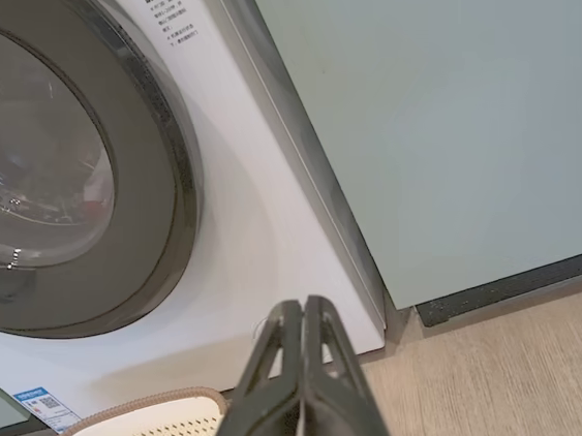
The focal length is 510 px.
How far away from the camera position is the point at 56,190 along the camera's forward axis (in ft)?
1.95

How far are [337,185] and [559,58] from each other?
26.4cm

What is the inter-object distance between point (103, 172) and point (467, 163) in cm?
39.6

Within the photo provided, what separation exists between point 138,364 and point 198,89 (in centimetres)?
44.1

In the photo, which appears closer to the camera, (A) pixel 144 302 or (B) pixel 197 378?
(A) pixel 144 302

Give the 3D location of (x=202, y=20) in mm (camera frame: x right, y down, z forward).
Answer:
(-80, -180, 463)

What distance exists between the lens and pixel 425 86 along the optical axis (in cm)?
49.6

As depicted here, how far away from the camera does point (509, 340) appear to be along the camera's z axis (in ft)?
2.12

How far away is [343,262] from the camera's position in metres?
0.62

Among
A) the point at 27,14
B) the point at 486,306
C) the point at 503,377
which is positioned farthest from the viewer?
the point at 486,306

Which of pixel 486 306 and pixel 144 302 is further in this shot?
pixel 486 306

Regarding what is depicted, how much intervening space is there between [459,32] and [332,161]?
175 mm

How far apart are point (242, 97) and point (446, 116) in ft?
0.68

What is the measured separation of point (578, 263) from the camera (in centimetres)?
61.3

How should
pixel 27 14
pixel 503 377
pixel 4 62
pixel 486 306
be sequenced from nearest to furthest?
pixel 27 14 → pixel 4 62 → pixel 503 377 → pixel 486 306

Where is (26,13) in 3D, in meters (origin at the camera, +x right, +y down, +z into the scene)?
(-0.233, -0.180, 0.447)

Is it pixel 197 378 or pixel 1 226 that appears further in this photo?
pixel 197 378

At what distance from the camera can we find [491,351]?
644mm

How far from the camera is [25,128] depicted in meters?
0.55

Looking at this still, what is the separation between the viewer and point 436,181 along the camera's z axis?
21.74 inches

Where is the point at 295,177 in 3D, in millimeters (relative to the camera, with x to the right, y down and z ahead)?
(6, -44, 550)

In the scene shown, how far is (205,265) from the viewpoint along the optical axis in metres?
0.63

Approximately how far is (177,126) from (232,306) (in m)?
0.27
